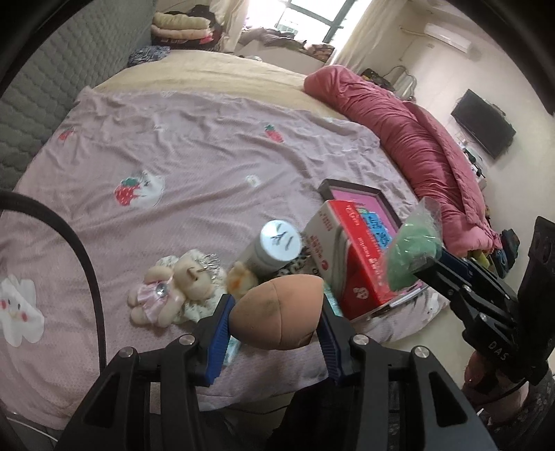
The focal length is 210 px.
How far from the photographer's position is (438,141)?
658 millimetres

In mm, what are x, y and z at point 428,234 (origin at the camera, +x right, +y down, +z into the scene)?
(117, -6, 132)

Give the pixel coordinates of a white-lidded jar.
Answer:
(275,244)

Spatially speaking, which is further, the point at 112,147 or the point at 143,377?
the point at 112,147

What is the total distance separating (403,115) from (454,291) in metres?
1.130

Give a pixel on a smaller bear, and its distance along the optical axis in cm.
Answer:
[239,279], 23.2 cm

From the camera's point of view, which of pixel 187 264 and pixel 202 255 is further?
pixel 202 255

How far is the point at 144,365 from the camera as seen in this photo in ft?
0.204

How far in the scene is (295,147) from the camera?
1.790ft

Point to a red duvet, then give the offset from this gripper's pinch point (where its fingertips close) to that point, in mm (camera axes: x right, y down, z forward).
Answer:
(416, 138), offset (649, -510, 604)

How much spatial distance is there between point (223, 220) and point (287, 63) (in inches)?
118.53

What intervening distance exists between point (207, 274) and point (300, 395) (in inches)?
12.59

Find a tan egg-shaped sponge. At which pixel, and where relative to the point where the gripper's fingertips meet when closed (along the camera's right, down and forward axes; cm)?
(277, 314), offset (0.1, -0.3, -3.9)

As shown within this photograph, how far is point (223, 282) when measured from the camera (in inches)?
9.51

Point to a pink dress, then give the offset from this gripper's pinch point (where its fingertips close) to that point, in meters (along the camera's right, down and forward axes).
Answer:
(154, 300), offset (-0.131, 0.029, 0.068)

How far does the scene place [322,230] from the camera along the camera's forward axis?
32.6 cm

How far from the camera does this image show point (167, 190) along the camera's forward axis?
1.038 ft

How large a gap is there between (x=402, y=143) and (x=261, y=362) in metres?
1.032

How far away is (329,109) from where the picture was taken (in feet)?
3.167

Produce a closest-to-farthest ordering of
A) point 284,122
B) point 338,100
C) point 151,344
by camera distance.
point 151,344 < point 284,122 < point 338,100

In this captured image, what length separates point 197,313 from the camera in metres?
0.214

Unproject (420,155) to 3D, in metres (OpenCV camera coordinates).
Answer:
(0.638, -0.380, 0.721)
